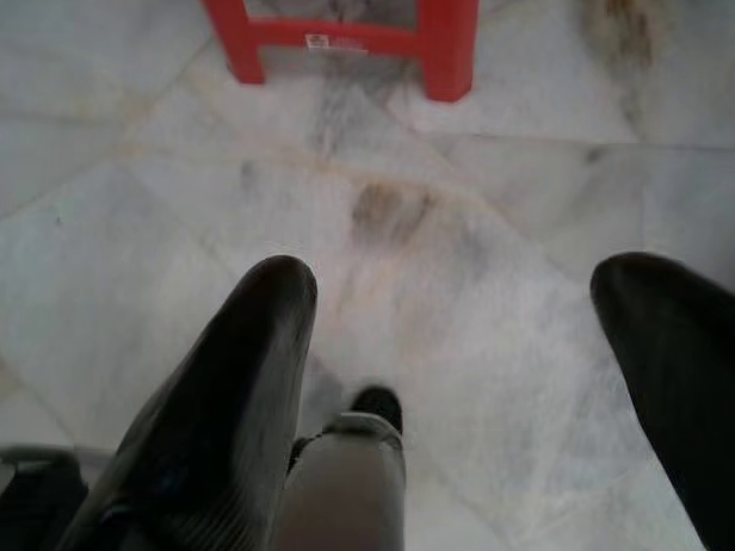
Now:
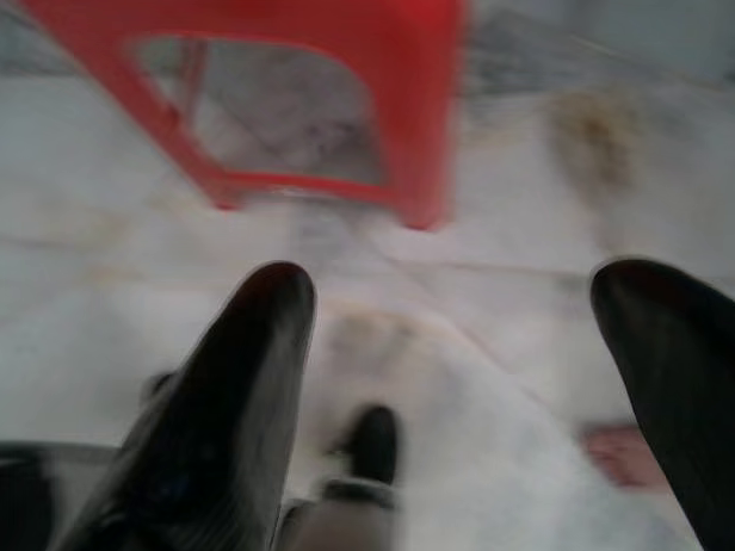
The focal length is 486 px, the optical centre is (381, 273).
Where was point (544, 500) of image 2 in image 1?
[561, 362]
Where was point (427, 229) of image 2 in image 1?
[450, 101]
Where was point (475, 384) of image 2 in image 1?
[495, 251]
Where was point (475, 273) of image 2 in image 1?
[497, 143]
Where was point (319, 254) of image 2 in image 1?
[342, 126]
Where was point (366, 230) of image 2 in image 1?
[389, 102]
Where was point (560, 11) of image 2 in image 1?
out of view
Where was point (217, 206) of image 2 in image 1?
[243, 81]
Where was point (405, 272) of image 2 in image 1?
[427, 143]
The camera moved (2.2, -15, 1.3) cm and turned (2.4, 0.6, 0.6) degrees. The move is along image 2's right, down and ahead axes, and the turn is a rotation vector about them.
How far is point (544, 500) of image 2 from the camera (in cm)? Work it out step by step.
Same point in image 1: (561, 362)
Lens distortion: small
Corrected for the turn = (561, 362) rotated by (-2.4, -0.6, -0.6) degrees = (558, 381)
Shift in y = 381 - 500 = -119 px
Pixels from centre = 381 - 273 = 108 px
Depth = (focal length * move down - pixels from centre * move ahead) / shift = (486 * (-15) - 108 * 1.3) / (-119) = (-7290 - 140.4) / (-119) = -7430.4 / (-119) = 62.4 cm
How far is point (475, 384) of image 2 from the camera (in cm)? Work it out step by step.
Same point in image 1: (495, 251)
Lens distortion: small
Corrected for the turn = (495, 251) rotated by (-2.4, -0.6, -0.6) degrees = (489, 270)
Shift in y = 270 - 384 = -114 px
Pixels from centre = 270 - 273 = -3 px
Depth = (focal length * move down - pixels from centre * move ahead) / shift = (486 * (-15) - (-3) * 1.3) / (-114) = (-7290 - (-3.9)) / (-114) = -7286.1 / (-114) = 63.9 cm
